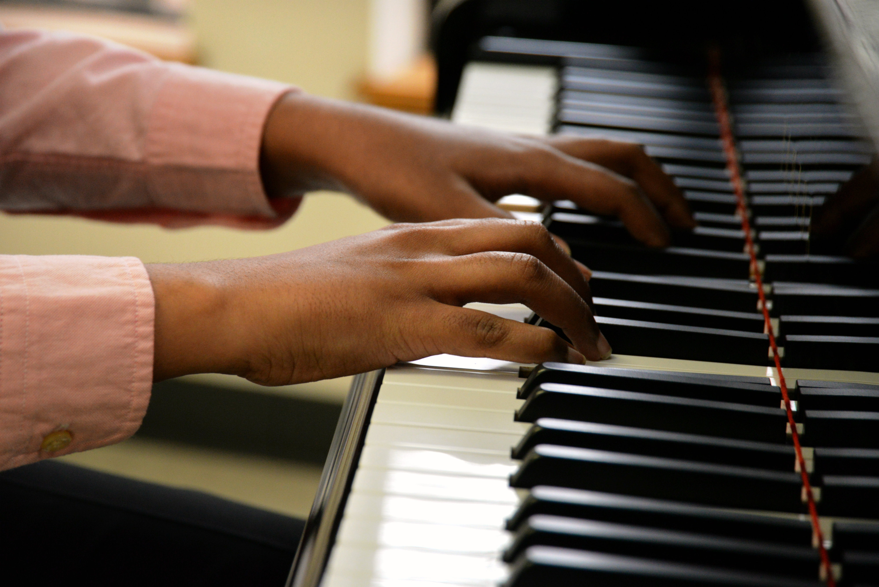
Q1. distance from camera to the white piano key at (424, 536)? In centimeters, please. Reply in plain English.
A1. The depth of the white piano key at (424, 536) is 35.8 centimetres.

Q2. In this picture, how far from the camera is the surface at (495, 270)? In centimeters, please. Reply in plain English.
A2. The range from the camera to the surface at (495, 270) is 42.2 centimetres.

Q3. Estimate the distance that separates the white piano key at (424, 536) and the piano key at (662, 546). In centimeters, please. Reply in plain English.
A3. The white piano key at (424, 536) and the piano key at (662, 546) are 7.2 centimetres apart.

